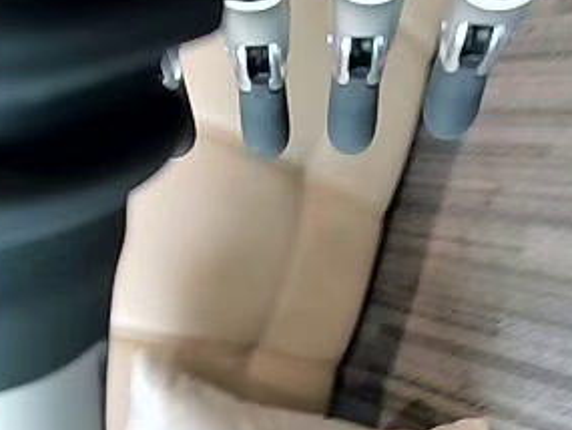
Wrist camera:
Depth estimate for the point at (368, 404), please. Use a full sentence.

The camera is separated from the point at (368, 404) by 788 mm.

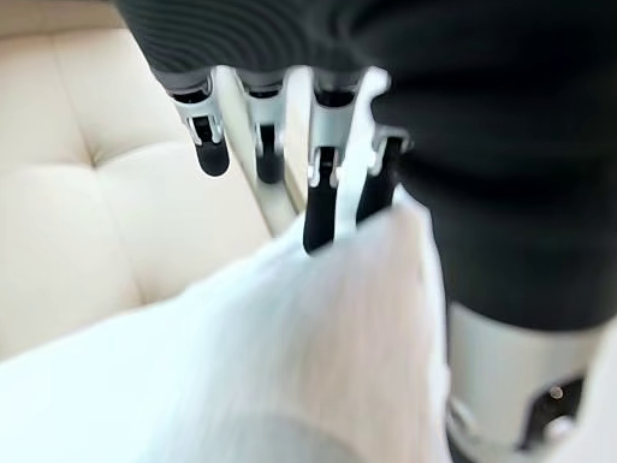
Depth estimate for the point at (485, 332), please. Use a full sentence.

The camera is separated from the point at (485, 332) by 68 mm.

